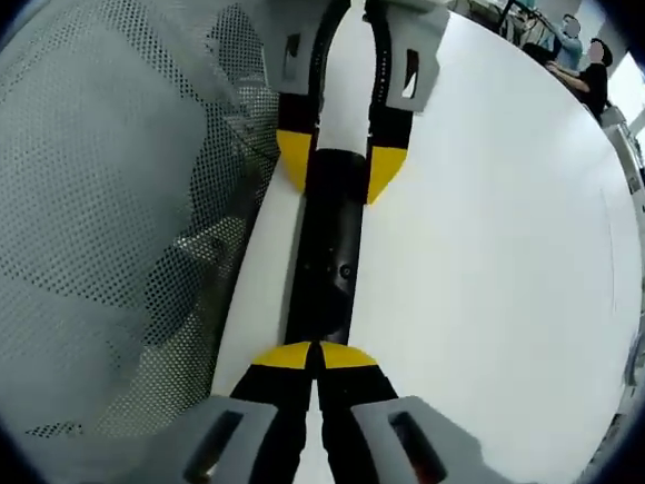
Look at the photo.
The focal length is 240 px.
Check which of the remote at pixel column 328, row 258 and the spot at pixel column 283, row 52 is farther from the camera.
the remote at pixel column 328, row 258

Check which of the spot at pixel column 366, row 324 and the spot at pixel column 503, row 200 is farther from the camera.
the spot at pixel column 503, row 200

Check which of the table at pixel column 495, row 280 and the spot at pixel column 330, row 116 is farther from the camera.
the spot at pixel column 330, row 116

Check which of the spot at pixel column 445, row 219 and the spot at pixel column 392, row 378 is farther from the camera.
the spot at pixel column 445, row 219

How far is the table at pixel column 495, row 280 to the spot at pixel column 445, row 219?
about 67 mm

